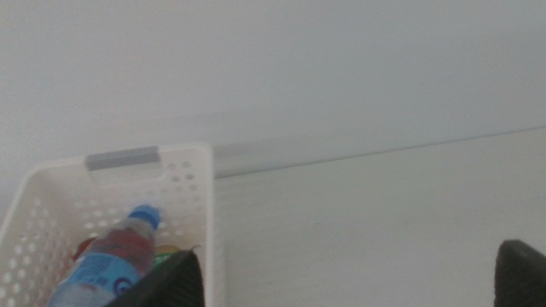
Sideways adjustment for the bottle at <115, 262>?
20.2 centimeters to the left.

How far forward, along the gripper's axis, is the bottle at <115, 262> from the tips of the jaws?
About 27.0 centimeters.

